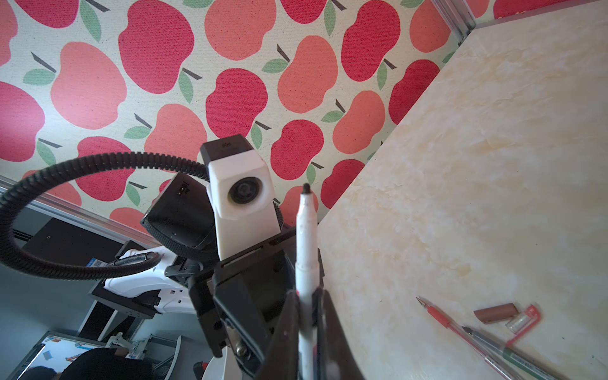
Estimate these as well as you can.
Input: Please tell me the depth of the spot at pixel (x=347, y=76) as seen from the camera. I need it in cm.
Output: 59.3 centimetres
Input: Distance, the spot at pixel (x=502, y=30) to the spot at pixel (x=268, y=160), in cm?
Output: 62.4 centimetres
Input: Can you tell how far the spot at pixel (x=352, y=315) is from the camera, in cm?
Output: 42.2 centimetres
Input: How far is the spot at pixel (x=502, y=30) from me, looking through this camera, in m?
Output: 0.465 metres
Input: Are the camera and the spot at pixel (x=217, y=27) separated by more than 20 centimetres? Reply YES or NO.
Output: YES
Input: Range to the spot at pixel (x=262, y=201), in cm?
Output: 14.4 centimetres
